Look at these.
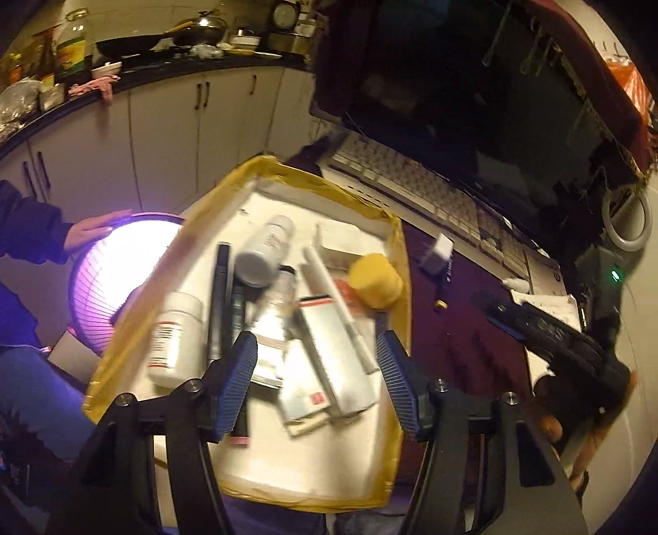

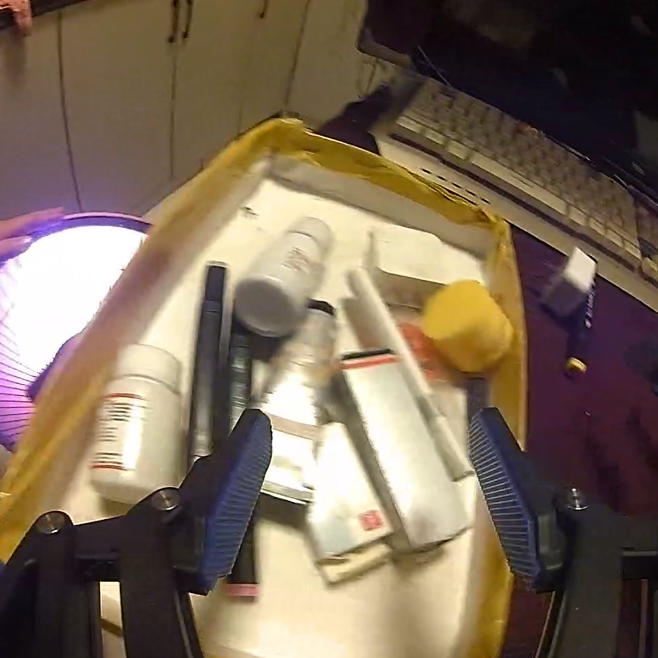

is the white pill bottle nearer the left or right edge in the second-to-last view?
Left
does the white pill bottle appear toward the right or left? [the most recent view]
Left
